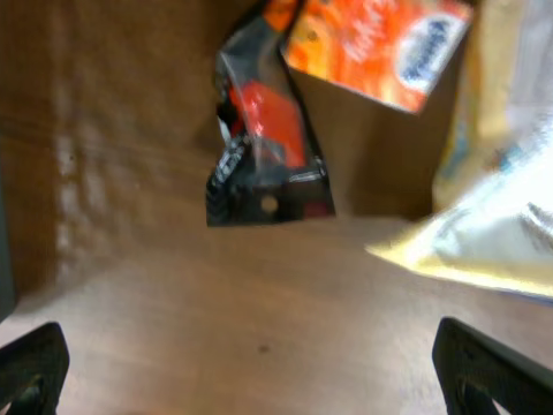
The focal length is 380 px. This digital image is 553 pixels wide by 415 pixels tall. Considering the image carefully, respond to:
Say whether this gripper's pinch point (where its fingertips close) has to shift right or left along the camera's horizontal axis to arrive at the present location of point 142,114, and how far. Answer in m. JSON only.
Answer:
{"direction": "left", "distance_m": 0.081}

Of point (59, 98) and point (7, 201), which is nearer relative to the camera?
point (59, 98)

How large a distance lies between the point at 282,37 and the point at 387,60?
0.177ft

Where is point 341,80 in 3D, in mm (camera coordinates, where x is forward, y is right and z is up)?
(197, 34, 66)

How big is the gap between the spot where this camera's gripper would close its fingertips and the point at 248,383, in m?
0.25

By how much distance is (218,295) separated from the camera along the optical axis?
0.945 feet

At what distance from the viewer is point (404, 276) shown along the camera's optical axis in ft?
0.87

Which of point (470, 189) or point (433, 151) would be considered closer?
point (470, 189)

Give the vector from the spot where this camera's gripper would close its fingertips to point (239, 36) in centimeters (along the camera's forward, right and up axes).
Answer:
(8.7, -1.2, 11.8)

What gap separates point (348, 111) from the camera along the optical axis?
0.23m

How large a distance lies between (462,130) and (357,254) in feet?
0.33

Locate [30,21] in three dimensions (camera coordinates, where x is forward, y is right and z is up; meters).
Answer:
(0.225, -0.155, 0.118)

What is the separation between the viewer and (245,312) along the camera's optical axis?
291mm

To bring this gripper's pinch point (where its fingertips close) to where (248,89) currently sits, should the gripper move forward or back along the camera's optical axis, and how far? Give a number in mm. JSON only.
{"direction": "forward", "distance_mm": 96}

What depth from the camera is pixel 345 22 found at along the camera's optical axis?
0.18 meters

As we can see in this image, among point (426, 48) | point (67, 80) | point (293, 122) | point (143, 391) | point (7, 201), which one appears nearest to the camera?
point (426, 48)

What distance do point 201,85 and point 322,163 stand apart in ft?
0.29

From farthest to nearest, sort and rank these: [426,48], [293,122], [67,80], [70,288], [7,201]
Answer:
[70,288] → [7,201] → [67,80] → [293,122] → [426,48]

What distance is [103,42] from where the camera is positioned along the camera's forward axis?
0.23m

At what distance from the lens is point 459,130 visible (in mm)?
220

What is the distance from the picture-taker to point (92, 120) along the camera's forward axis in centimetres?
24.6

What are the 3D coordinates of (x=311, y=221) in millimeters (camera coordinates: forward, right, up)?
(256, 23, -10)

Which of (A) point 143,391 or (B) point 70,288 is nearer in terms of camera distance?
(B) point 70,288

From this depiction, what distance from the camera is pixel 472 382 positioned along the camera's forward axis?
8.3cm

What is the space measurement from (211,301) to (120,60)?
183mm

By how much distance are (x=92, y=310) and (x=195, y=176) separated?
0.524 feet

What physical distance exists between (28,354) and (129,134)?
194mm
